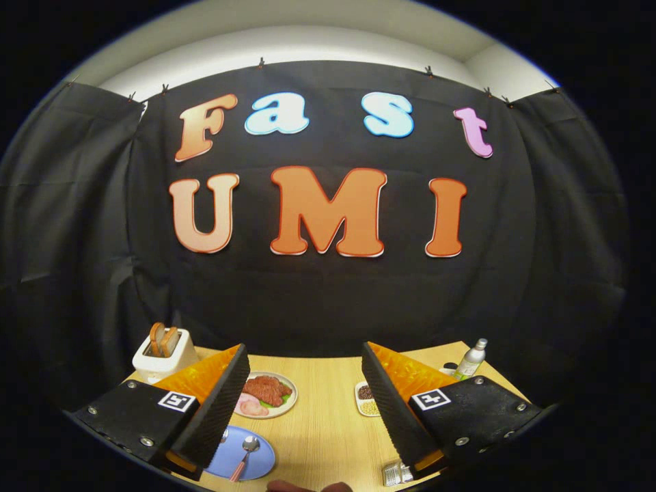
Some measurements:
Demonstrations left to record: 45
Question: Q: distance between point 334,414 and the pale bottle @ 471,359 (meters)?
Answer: 0.357 m.

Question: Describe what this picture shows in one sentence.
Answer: A fisheye view shows two black and orange gripper fingers over a wooden table set with food and tableware, in front of a black curtain with colourful letters reading "Fast UMI".

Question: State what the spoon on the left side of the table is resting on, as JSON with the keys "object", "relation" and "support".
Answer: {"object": "spoon", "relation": "on", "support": "blue plate"}

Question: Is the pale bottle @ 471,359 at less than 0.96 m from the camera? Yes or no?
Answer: Yes.

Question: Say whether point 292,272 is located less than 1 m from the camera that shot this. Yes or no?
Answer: Yes.

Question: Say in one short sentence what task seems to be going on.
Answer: A gripper seems to be about to handle food or tableware on a table.

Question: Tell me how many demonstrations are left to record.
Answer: There are 45 demonstrations left to record.

